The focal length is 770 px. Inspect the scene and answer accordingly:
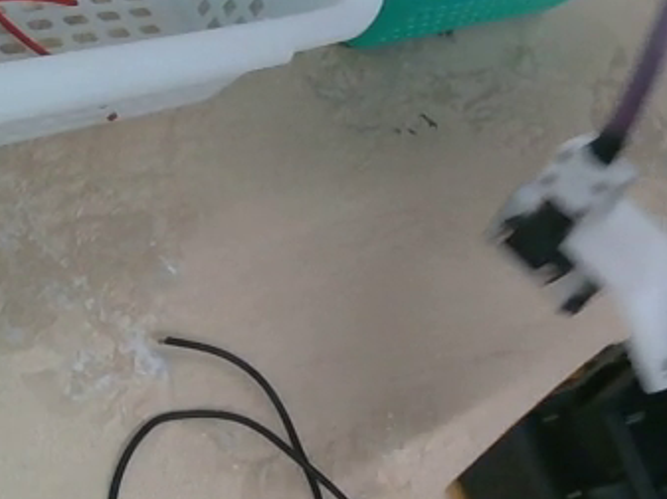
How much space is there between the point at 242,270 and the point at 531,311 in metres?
0.17

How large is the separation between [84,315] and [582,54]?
0.39m

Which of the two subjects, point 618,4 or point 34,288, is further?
point 618,4

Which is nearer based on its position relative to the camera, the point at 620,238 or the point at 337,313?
the point at 620,238

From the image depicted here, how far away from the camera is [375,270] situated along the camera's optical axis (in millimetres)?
389

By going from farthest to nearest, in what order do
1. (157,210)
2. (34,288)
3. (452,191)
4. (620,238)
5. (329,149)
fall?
(452,191) > (329,149) > (157,210) > (34,288) > (620,238)

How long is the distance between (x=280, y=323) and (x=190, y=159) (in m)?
0.09

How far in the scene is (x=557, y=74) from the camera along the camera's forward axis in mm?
521

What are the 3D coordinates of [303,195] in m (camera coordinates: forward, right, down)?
(0.389, -0.014, -0.026)

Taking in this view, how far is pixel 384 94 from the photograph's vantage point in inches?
17.37

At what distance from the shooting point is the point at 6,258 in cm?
31.5

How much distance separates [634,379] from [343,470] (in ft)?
0.53

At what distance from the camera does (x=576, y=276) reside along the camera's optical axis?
0.23 metres

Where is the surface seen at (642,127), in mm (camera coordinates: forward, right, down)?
(541, 220, -87)

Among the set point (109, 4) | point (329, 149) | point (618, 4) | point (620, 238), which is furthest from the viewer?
point (618, 4)

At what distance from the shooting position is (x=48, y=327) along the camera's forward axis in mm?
310

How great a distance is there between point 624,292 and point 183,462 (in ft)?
0.61

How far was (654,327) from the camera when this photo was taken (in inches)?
8.35

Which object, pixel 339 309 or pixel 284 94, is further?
pixel 284 94

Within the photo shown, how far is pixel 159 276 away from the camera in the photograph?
339 millimetres

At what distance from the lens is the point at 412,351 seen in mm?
379

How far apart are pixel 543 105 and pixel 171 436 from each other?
1.061ft

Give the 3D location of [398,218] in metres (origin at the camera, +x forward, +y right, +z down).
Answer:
(0.409, 0.035, -0.016)
